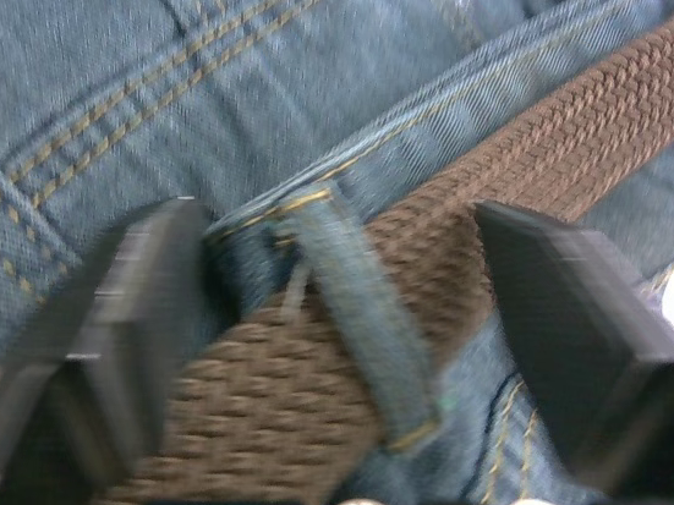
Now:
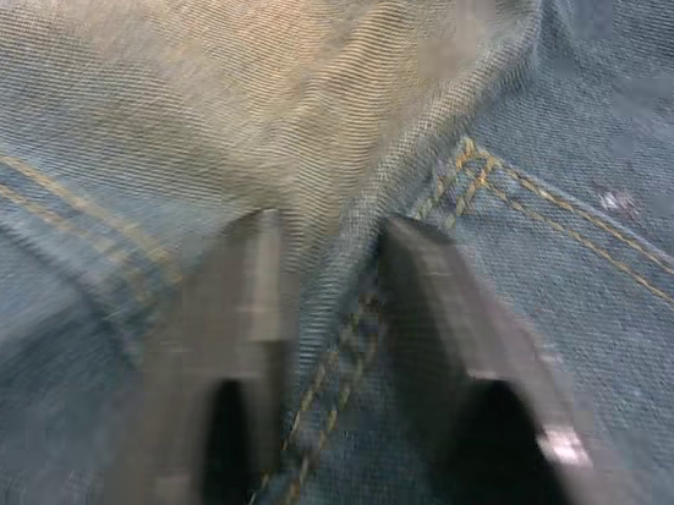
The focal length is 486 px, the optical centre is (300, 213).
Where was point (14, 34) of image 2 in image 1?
out of view
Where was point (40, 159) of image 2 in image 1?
out of view
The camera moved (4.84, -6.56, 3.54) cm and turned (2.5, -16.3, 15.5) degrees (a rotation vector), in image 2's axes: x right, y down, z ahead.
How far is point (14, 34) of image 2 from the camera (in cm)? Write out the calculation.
Match in image 1: out of view, so can't triangulate
Depth ≈ 10.0 cm
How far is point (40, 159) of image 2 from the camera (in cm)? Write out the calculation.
Match in image 1: out of view, so can't triangulate
Depth ≈ 9.6 cm
